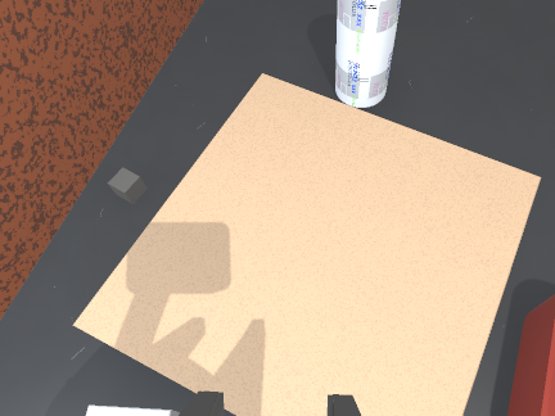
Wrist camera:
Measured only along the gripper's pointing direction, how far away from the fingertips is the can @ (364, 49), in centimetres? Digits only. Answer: 33.1
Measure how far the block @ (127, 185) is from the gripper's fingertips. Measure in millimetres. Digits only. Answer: 344
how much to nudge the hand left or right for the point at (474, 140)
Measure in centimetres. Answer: 15.8 to the right
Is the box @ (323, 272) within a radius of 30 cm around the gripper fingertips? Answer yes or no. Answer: Yes.
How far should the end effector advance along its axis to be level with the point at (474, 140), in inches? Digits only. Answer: 14.3
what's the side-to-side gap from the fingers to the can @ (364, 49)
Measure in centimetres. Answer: 4.5 to the right
